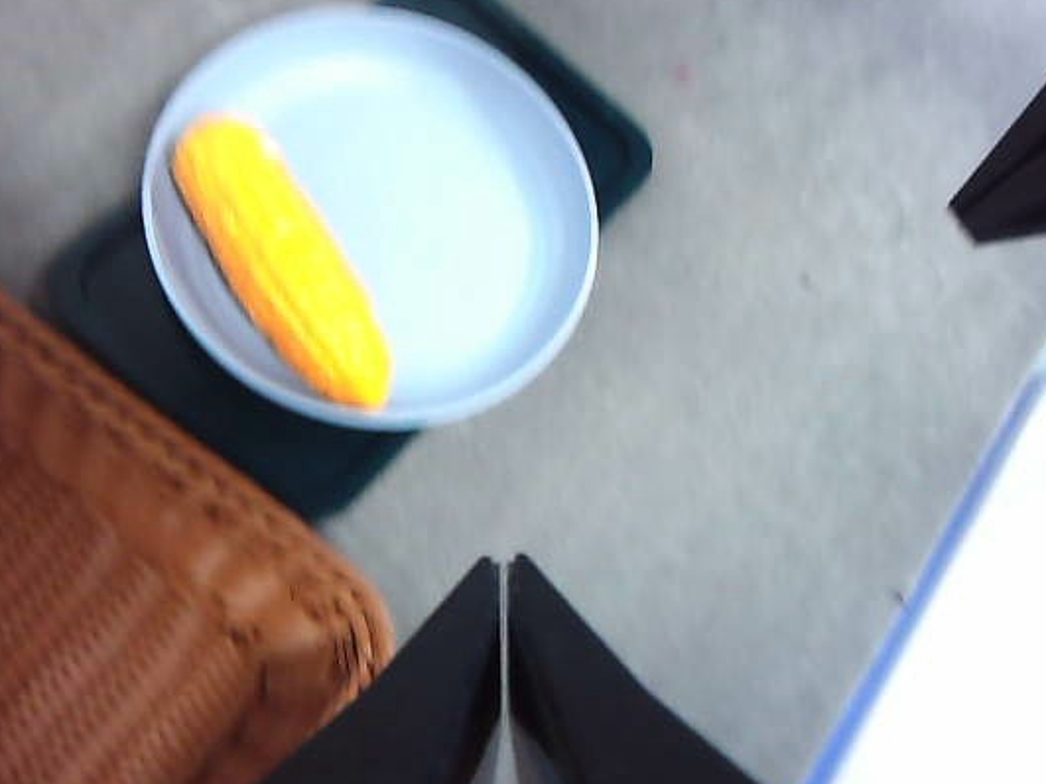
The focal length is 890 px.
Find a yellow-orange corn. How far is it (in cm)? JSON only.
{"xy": [282, 257], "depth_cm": 37.8}
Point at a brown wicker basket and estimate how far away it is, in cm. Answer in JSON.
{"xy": [75, 544], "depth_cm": 35.1}
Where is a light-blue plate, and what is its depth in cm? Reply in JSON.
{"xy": [452, 148], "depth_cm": 45.6}
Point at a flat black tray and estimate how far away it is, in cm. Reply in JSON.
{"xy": [117, 298], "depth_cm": 39.2}
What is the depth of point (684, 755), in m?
0.074
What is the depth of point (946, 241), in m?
0.513
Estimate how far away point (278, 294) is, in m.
0.376
